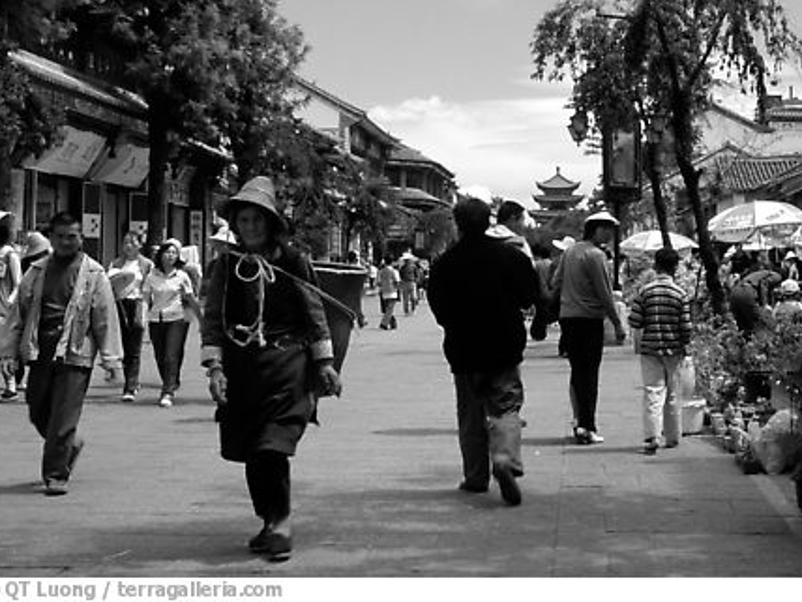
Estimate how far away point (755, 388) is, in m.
9.94
